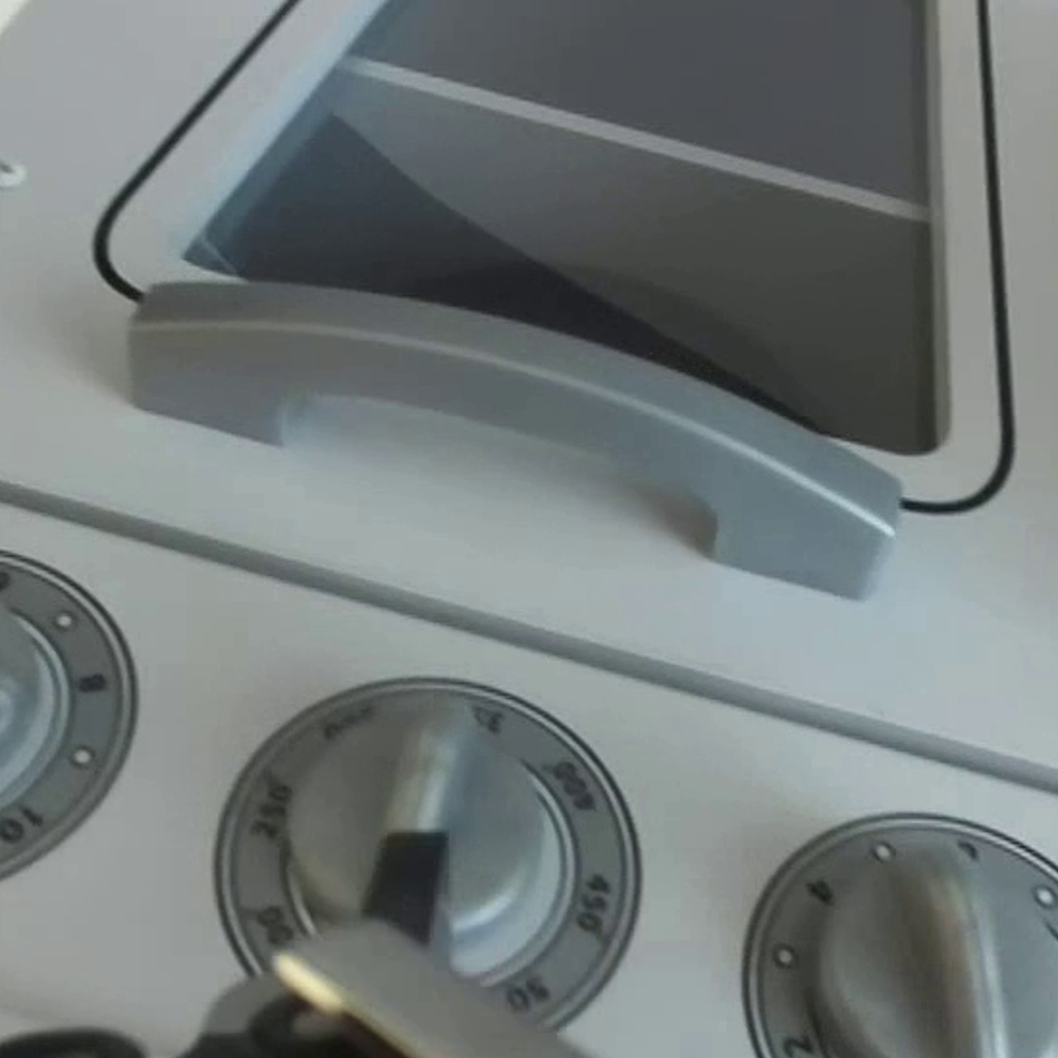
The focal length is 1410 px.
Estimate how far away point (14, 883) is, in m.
0.188
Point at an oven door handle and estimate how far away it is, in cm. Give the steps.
Pixel: (243, 347)
Opposite edges: (135, 313), (897, 517)
Apparent span = sqrt((897 - 135)**2 + (517 - 313)**2) = 789 px
Physical span ~ 12.3 cm
Distance from the camera = focal length * physical span / apparent span = 1410 * 12.3 / 789 = 22.0 cm
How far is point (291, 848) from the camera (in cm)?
19.0
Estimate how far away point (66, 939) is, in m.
0.184
